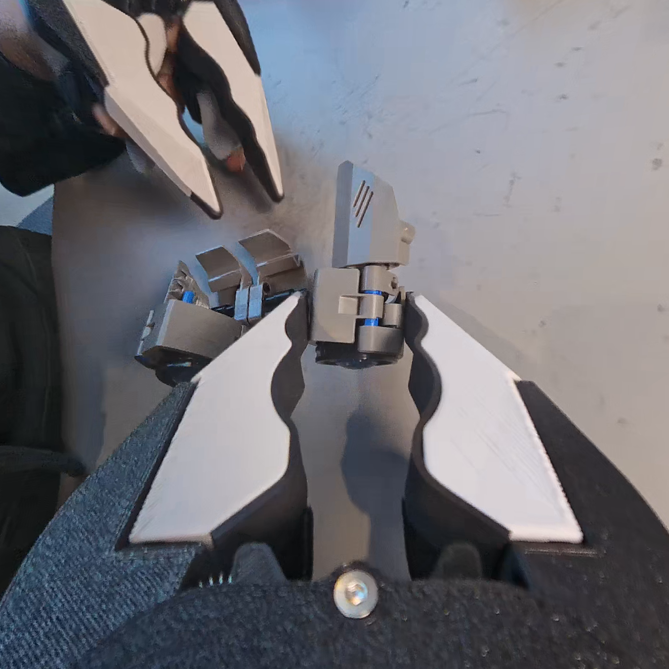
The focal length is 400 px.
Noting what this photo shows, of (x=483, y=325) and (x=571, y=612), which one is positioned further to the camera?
(x=483, y=325)

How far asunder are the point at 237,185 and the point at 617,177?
208 millimetres

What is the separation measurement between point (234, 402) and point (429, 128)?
18.5 centimetres

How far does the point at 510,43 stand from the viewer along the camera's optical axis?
19.9 cm

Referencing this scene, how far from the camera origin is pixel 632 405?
0.131 metres

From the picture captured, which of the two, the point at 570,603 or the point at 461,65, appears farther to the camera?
the point at 461,65

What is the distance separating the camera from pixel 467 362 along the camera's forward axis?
98 millimetres

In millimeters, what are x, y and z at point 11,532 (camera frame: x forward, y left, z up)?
(222, 169, -104)

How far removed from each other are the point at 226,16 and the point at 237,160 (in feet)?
0.234

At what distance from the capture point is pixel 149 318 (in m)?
0.191

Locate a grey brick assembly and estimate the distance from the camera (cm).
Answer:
(359, 313), 12.7 cm

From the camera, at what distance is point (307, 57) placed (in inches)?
10.58

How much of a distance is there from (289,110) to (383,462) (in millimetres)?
225

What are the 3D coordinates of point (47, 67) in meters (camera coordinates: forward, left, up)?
(0.253, 0.172, 0.161)

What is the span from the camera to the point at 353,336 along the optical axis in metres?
0.125

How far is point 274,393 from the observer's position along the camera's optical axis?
0.092m

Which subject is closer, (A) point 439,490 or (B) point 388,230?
(A) point 439,490

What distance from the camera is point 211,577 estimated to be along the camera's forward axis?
0.064 meters
